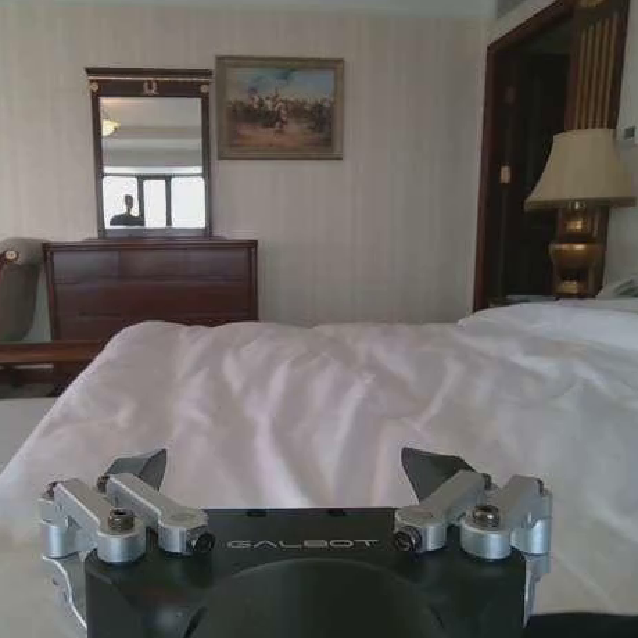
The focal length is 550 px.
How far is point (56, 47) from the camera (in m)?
3.22
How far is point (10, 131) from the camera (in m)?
3.26
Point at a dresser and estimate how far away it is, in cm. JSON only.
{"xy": [107, 283], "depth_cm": 299.7}
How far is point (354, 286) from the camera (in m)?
3.70
